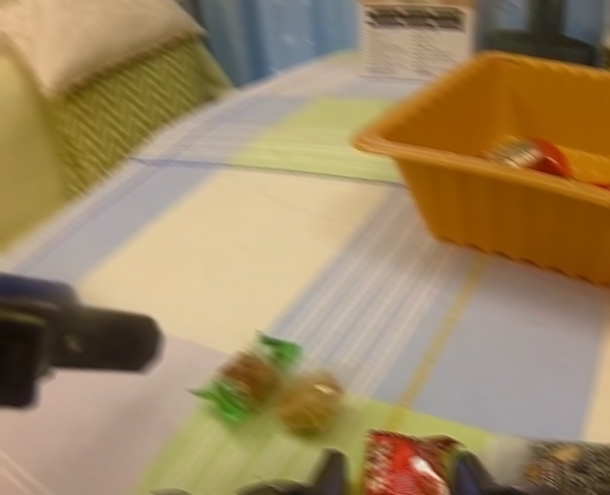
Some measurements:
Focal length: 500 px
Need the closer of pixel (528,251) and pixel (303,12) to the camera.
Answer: pixel (528,251)
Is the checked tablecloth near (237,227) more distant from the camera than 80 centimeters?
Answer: nope
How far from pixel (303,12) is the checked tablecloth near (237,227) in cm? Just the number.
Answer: 101.8
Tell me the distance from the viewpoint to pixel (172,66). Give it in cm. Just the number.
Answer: 117.0
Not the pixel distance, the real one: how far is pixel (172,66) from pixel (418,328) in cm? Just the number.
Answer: 113.3
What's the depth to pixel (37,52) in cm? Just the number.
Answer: 100.4
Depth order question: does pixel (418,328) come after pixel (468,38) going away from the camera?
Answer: nope
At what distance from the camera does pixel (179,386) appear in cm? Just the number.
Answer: 21.6
